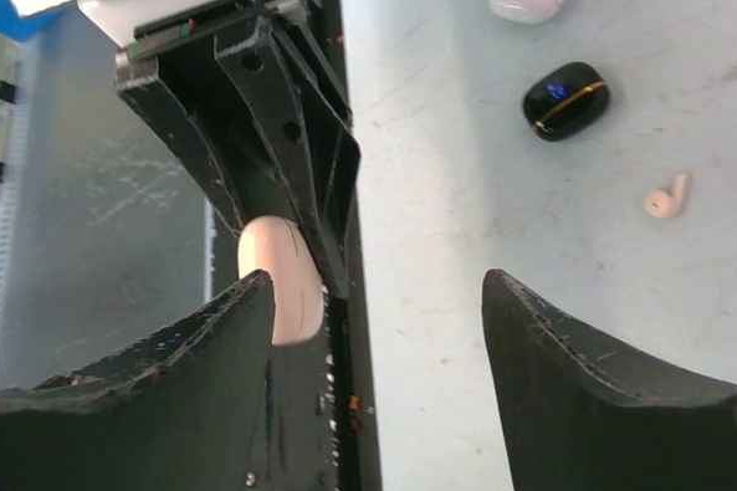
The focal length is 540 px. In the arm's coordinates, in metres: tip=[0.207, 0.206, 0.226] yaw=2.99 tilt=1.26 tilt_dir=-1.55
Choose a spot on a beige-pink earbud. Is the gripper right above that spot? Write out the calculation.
Beige-pink earbud: at (665, 201)
Spot straight below the gripper: (547, 347)
Gap right in the image ~ 0.078 m
Gap up in the image ~ 0.078 m
Image right, in the arm's axes = (cos(yaw), sin(yaw)) = (cos(2.99), sin(2.99)) = (-0.989, 0.151)
Image up, in the arm's axes = (-sin(yaw), cos(yaw)) = (-0.151, -0.989)
Move = gap right * image right + gap up * image up = 0.078 * (-0.989, 0.151) + 0.078 * (-0.151, -0.989) = (-0.089, -0.065) m
Goal = tip + move = (0.207, 0.206) + (-0.089, -0.065) = (0.118, 0.141) m
Length of the move = sqrt((-0.089)**2 + (-0.065)**2) = 0.110 m
Lined up (within 0.02 m)? 0.110 >= 0.02, so no
